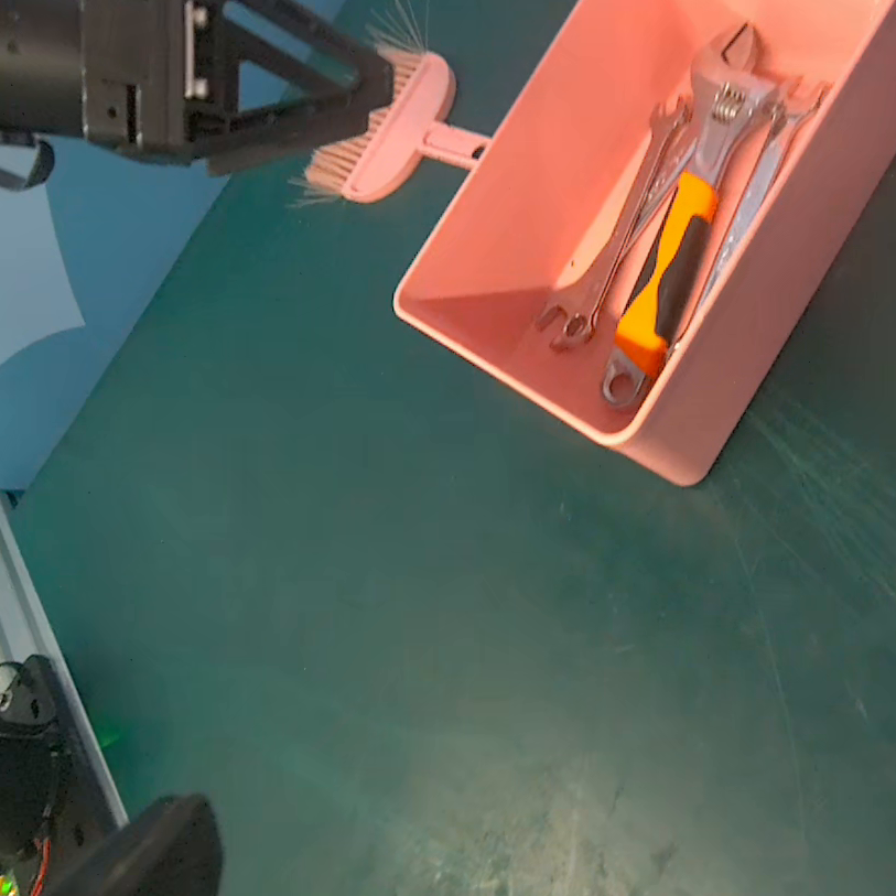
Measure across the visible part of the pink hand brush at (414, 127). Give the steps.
Real size ≈ 11.2 cm
Opposite edges: (369, 203), (451, 69)
Size in pixels = sqrt((451 - 369)^2 + (203 - 69)^2) = 157 px
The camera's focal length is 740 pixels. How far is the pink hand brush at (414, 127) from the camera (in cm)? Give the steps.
Distance = focal length * real size / size in pixels = 740 * 11.2 / 157 = 52.8 cm
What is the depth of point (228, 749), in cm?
42.6
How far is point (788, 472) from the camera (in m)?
0.32
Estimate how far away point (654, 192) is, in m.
0.41
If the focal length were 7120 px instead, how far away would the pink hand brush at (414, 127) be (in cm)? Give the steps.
Distance = focal length * real size / size in pixels = 7120 * 11.2 / 157 = 507.9 cm
